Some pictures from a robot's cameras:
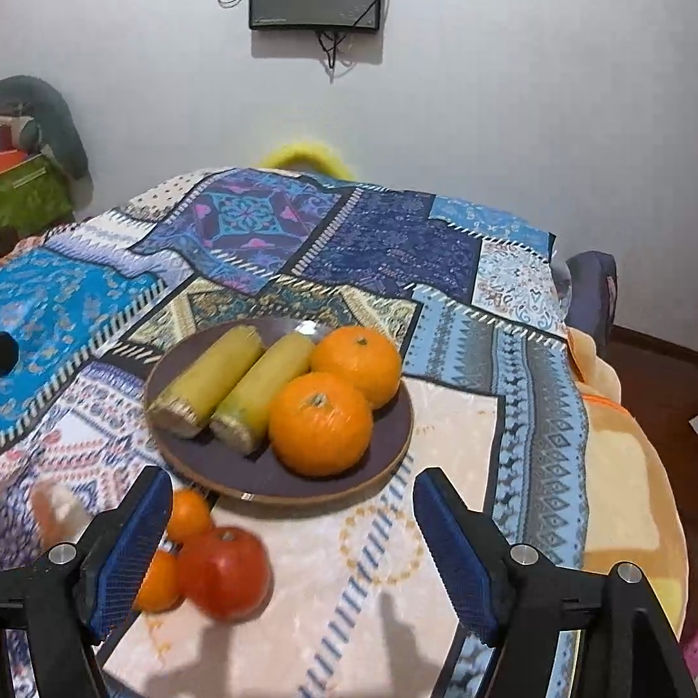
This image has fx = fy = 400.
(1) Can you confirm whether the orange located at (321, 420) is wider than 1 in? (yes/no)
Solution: yes
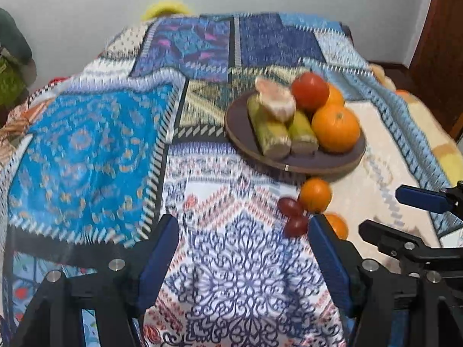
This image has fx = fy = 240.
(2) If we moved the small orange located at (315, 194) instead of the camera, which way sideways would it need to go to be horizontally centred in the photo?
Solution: left
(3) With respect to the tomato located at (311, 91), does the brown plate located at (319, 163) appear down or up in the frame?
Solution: down
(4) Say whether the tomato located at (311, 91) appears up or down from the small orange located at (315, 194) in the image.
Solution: up
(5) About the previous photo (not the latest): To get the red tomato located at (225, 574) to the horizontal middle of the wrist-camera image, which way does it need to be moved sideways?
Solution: right
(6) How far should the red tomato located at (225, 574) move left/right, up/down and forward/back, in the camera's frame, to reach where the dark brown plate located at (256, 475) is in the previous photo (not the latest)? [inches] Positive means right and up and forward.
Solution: [0.4, 1.2, 2.8]
